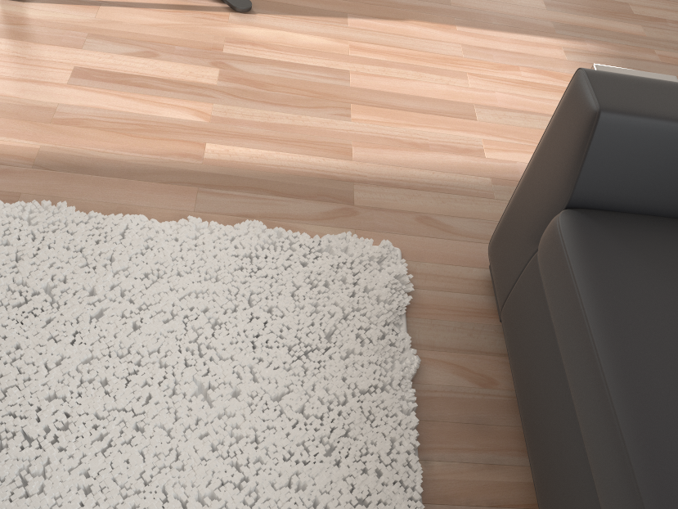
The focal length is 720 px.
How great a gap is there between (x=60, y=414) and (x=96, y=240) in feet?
1.38

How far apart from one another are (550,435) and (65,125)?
4.69ft

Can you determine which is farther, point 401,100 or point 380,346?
point 401,100

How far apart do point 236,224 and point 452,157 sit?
72cm

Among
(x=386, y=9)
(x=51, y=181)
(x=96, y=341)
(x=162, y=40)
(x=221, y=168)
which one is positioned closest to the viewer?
(x=96, y=341)

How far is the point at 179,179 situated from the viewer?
6.19 ft

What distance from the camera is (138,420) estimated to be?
1.45m

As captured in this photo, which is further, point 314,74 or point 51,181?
point 314,74

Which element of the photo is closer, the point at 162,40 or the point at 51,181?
the point at 51,181

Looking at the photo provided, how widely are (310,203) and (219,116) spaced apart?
404mm

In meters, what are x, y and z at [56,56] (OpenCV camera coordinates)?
(-0.84, -0.58, 2.10)

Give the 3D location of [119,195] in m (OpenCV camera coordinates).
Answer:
(-0.55, -0.15, 1.82)

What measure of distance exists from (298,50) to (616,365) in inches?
60.8

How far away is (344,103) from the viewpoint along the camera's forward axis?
7.23 ft

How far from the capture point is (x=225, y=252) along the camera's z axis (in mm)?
1725

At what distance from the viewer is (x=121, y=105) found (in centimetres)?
202

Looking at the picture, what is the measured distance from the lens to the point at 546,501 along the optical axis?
1406 millimetres

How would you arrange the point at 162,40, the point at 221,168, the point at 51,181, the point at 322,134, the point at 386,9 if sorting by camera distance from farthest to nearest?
the point at 386,9 → the point at 162,40 → the point at 322,134 → the point at 221,168 → the point at 51,181

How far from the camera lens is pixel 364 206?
1.95 metres

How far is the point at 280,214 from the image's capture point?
6.15 feet

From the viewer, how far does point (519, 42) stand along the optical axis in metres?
2.61

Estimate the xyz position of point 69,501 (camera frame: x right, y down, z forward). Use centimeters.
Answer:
(-47, 43, 134)

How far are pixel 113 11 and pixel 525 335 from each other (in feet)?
5.44
